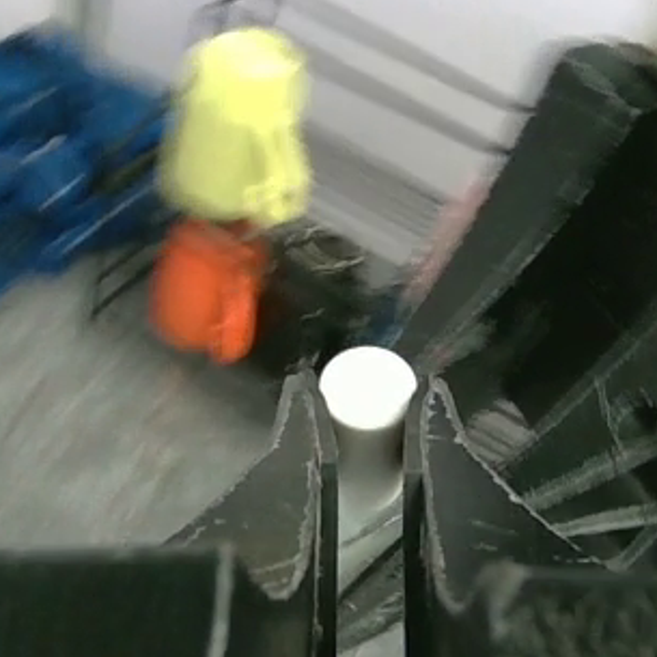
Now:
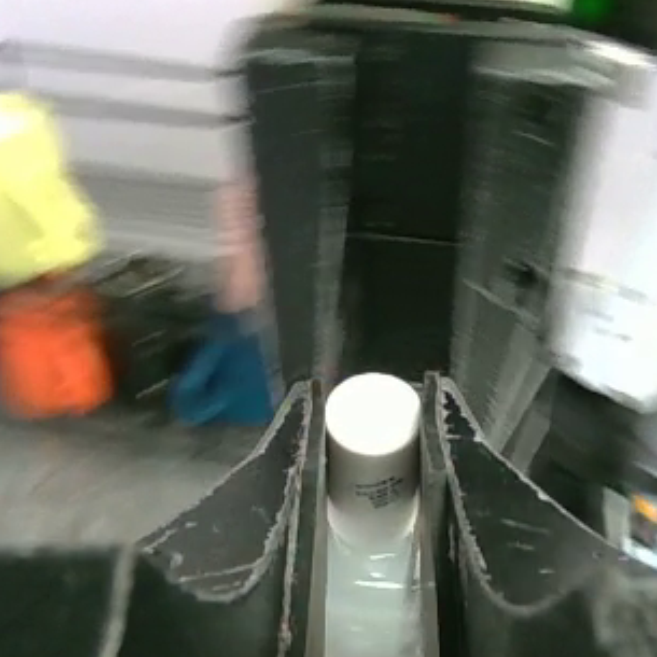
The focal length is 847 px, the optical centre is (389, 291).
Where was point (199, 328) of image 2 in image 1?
[359, 322]
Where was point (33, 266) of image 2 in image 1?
[240, 207]
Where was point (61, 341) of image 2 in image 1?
[231, 286]
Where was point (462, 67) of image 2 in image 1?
moved
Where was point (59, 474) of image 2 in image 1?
[177, 410]
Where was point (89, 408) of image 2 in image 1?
[228, 357]
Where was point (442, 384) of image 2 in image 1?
moved
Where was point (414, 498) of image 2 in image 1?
moved
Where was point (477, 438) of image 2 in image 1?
on the gripper
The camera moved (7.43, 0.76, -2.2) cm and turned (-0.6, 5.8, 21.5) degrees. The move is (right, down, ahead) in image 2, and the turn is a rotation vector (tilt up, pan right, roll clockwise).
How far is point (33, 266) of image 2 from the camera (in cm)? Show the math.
Same point in image 1: (240, 207)
Lens distortion: small
With the camera's turn undone = (240, 207) rotated by (0.6, -5.8, -21.5) degrees = (129, 274)
Disparity in x = 129 - 33 = 96 px
Pixels from centre = 129 - 389 = -260 px
Depth = (focal length * move right - pixels from centre * move ahead) / disparity = (847 * 7.43 - (-260) * (-2.2)) / 96 = (6293.21 - 572) / 96 = 5721.21 / 96 = 59.6 cm
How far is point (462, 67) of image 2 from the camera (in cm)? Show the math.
Same point in image 1: it moved, so can't triangulate
Depth by eye ≈ 16.3 cm
